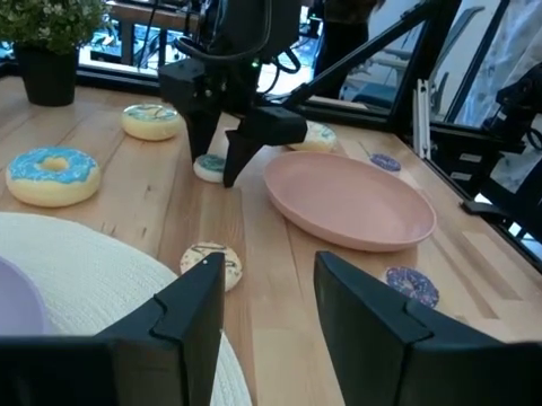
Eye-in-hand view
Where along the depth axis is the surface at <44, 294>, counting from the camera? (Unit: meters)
About 0.233 m from the camera.
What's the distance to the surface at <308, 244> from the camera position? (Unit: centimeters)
Roughly 35.9 cm from the viewpoint.
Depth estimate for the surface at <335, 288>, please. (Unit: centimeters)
It's about 8.8 cm away.
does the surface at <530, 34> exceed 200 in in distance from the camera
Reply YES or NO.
NO
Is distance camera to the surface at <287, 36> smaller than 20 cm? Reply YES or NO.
NO
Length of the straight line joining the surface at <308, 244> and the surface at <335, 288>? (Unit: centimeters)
approx 27.2 cm
